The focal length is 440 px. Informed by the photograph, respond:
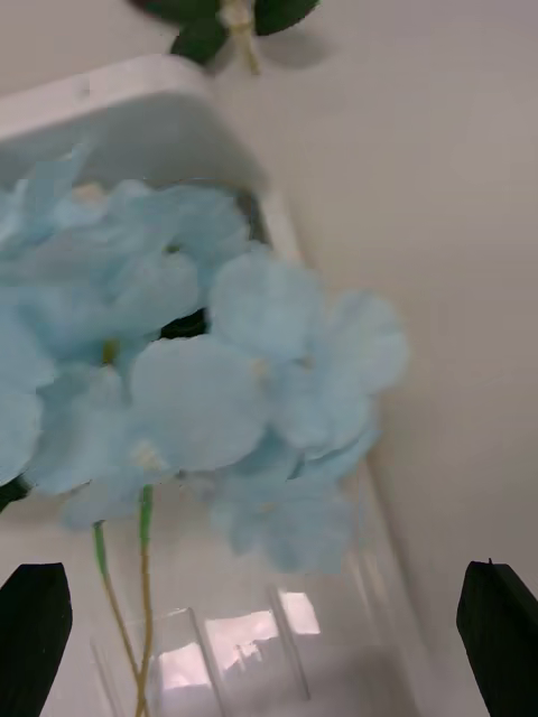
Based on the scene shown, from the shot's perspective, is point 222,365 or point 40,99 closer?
point 222,365

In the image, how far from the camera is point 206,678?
25.9 cm

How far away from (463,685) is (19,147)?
0.365m

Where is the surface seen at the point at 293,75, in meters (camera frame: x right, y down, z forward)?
(0.017, -0.178, 0.274)

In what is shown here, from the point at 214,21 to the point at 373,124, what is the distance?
11.7 cm

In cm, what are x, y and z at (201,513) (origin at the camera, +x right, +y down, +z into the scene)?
(-3.9, 9.2, 25.9)

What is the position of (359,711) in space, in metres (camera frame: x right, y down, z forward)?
(0.055, 0.211, 0.259)

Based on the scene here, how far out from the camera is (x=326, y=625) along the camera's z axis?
260 millimetres

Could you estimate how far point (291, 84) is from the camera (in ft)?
0.898

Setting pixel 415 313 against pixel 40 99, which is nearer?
pixel 40 99

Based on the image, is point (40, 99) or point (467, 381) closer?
point (40, 99)

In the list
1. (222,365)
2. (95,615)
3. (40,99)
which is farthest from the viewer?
(95,615)

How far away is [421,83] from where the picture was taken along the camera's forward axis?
0.900 feet

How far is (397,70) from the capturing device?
27.4 centimetres

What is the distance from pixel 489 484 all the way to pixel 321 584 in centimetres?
12.0

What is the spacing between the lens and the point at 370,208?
273 millimetres

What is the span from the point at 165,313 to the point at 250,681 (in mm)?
245

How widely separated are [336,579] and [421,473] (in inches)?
3.24

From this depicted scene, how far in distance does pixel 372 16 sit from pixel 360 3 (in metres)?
0.011

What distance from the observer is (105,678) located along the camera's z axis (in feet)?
0.846

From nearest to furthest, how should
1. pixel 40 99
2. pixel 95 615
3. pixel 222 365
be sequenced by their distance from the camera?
pixel 222 365, pixel 40 99, pixel 95 615

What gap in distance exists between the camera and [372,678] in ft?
0.854

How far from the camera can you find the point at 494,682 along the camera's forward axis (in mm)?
89
